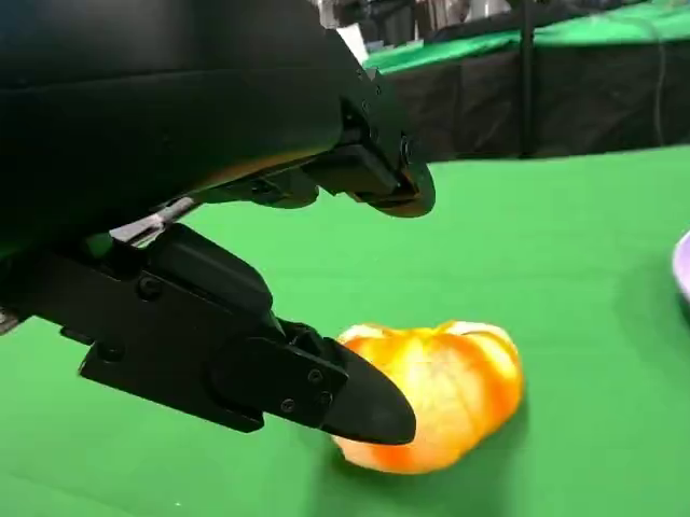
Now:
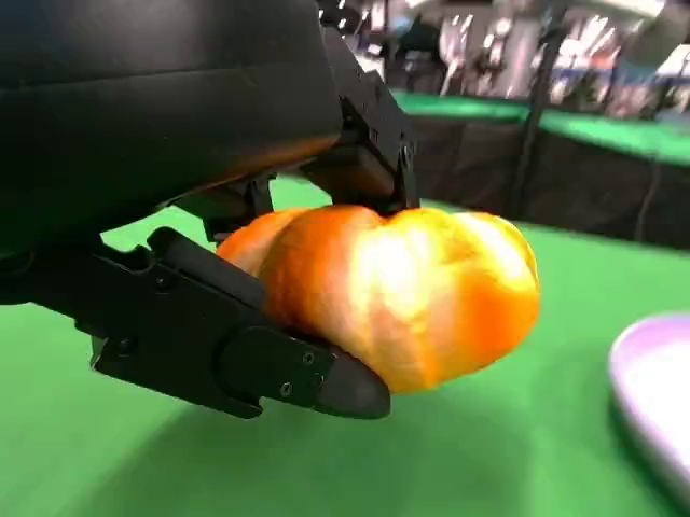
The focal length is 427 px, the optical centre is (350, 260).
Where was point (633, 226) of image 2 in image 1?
[650, 117]
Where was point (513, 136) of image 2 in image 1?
[511, 62]
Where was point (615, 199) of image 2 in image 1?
[626, 94]
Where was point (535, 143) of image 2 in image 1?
[534, 63]
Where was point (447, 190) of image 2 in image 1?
[460, 133]
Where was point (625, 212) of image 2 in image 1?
[639, 104]
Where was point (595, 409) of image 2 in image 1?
[671, 313]
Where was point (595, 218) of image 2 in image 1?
[610, 118]
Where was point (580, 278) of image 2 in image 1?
[621, 196]
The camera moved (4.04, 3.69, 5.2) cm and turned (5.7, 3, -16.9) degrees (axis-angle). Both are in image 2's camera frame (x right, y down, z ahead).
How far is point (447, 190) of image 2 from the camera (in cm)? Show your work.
In image 1: (460, 133)
Lens distortion: small
Corrected for the turn = (460, 133) rotated by (-5.7, -3, 16.9) degrees = (460, 211)
Parallax in y = 211 − 190 = 21 px
Pixels from centre = 211 − 260 = -49 px
Depth = (focal length × move down − pixels from centre × move ahead) / parallax = (427 × 3.69 − (-49) × 5.2) / 21 = (1575.63 − (-254.8)) / 21 = 1830.43 / 21 = 87.2 cm
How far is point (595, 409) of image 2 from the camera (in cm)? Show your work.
In image 1: (671, 313)
Lens distortion: small
Corrected for the turn = (671, 313) rotated by (-5.7, -3, 16.9) degrees = (611, 441)
Parallax in y = 441 − 409 = 32 px
Pixels from centre = 441 − 260 = 181 px
Depth = (focal length × move down − pixels from centre × move ahead) / parallax = (427 × 3.69 − 181 × 5.2) / 32 = (1575.63 − 941.2) / 32 = 634.43 / 32 = 19.8 cm
